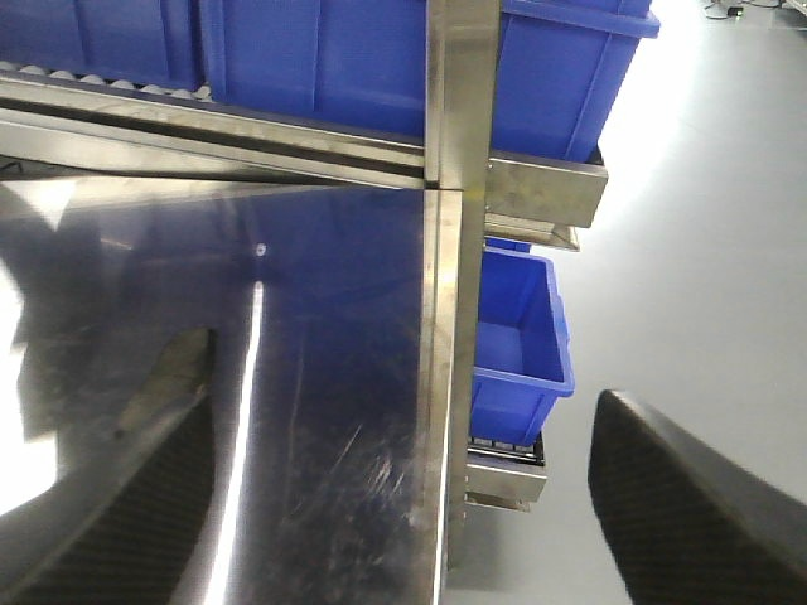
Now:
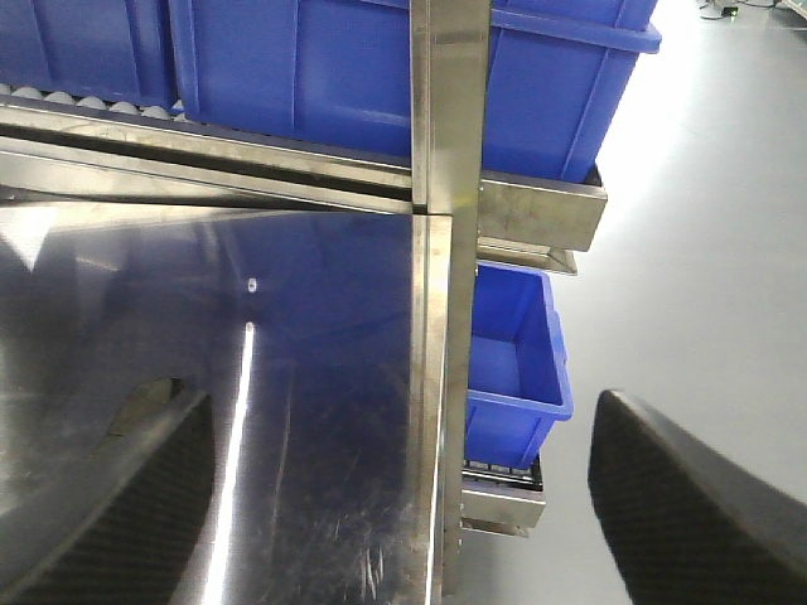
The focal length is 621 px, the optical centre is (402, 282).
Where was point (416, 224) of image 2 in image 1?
[428, 198]
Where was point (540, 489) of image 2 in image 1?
[542, 465]
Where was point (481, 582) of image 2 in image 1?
[484, 556]
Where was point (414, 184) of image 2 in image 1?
[426, 161]
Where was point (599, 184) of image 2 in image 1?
[601, 164]
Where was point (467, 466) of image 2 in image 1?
[472, 443]
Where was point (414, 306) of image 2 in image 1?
[426, 270]
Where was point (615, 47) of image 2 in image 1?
[617, 32]
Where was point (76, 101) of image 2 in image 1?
[108, 84]
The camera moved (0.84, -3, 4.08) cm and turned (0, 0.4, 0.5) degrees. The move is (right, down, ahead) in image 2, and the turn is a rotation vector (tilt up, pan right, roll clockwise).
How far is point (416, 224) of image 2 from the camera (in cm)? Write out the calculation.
Match in image 1: (428, 198)
Lens distortion: small
With the camera's turn undone = (428, 198) rotated by (0, -0.4, -0.5) degrees = (423, 198)
Parallax in y = 198 - 224 = -26 px
Pixels from centre = 198 - 282 = -84 px
Depth = (focal length × move down - pixels from centre × move ahead) / parallax = (621 × (-3) - (-84) × 4.08) / (-26) = (-1863 - (-342.72)) / (-26) = -1520.28 / (-26) = 58.5 cm
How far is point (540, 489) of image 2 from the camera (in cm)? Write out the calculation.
Match in image 1: (542, 465)
Lens distortion: small
With the camera's turn undone = (542, 465) rotated by (0, -0.4, -0.5) degrees = (539, 464)
Parallax in y = 464 - 489 = -25 px
Pixels from centre = 464 - 282 = 182 px
Depth = (focal length × move down - pixels from centre × move ahead) / parallax = (621 × (-3) - 182 × 4.08) / (-25) = (-1863 - 742.56) / (-25) = -2605.56 / (-25) = 104.2 cm
